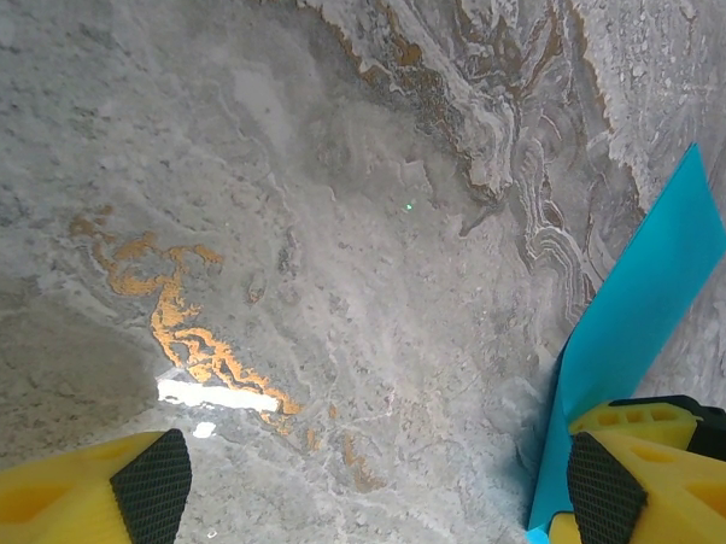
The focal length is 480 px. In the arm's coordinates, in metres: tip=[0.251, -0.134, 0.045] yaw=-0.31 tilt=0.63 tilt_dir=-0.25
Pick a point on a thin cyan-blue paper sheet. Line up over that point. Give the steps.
Thin cyan-blue paper sheet: at (680, 241)
Where the gripper would land: (294, 372)
Offset right in the image ≈ 0.205 m
Offset up in the image ≈ -0.006 m, ignoring height (the point only appears above the landing spot because of the viewpoint)
Image right, in the arm's axes = (cos(yaw), sin(yaw)) = (cos(-0.31), sin(-0.31)) = (0.952, -0.305)
Image up, in the arm's axes = (-sin(yaw), cos(yaw)) = (0.305, 0.952)
Move = offset right × image right + offset up × image up = 0.205 × (0.952, -0.305) + (-0.006) × (0.305, 0.952) = (0.193, -0.068) m
Goal = tip + move = (0.251, -0.134) + (0.193, -0.068) = (0.444, -0.202) m
Distance to move = √(0.193² + (-0.068)²) = 0.205 m
Lined up already (within 0.02 m)? 0.205 ≥ 0.02, so no
